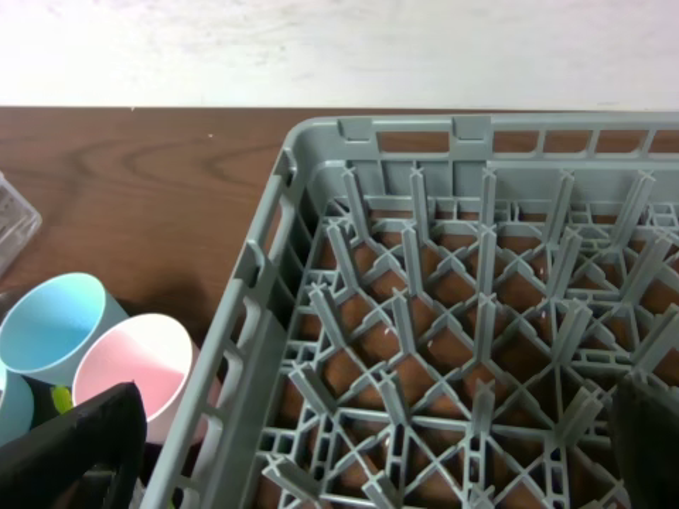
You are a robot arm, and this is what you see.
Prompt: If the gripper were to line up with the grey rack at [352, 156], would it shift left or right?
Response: left

